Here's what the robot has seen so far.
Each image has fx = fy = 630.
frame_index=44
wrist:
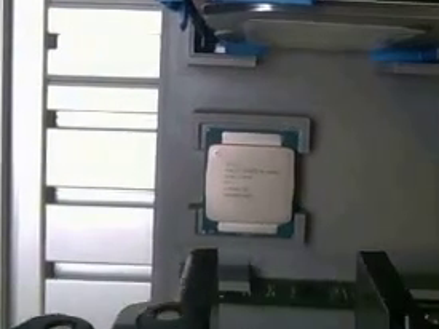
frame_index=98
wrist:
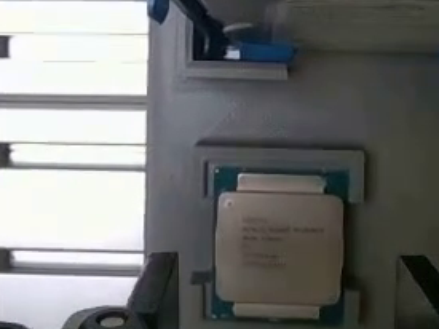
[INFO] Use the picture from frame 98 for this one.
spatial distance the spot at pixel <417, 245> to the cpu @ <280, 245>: 50 millimetres
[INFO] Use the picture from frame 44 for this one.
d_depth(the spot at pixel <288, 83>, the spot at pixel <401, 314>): 192 millimetres
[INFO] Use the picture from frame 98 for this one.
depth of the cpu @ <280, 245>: 212 millimetres
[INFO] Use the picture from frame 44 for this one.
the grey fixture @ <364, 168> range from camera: 315 millimetres
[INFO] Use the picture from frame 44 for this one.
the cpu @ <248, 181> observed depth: 305 millimetres
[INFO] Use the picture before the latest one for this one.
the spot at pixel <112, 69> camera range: 321 millimetres
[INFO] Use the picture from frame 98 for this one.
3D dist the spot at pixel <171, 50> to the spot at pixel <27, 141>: 65 millimetres
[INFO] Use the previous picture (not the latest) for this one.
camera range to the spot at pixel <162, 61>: 312 millimetres
